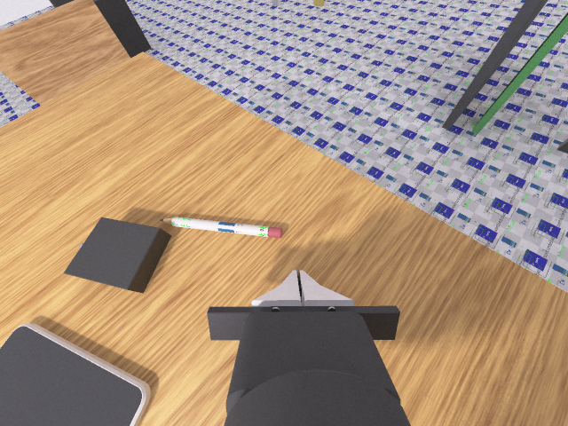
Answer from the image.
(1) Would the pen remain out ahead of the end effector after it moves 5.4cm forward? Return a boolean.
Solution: False
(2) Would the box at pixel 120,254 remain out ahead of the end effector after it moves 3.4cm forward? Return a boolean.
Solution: False
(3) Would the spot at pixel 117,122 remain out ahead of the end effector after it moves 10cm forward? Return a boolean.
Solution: True
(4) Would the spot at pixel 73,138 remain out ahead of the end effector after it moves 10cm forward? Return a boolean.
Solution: True
